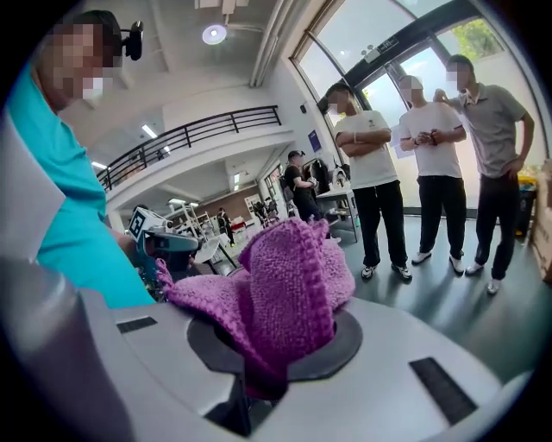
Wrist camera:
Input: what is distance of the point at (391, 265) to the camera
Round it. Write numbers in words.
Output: One hundred eight centimetres
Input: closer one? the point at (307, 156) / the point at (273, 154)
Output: The point at (307, 156)
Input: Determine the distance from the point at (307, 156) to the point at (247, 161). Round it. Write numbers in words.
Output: Two hundred thirty centimetres
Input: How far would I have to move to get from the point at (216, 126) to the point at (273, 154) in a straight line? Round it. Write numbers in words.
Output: Two hundred thirty centimetres
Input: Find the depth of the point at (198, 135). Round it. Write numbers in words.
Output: Two hundred eighty centimetres
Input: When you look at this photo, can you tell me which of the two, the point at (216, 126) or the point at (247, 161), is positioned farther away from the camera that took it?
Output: The point at (247, 161)
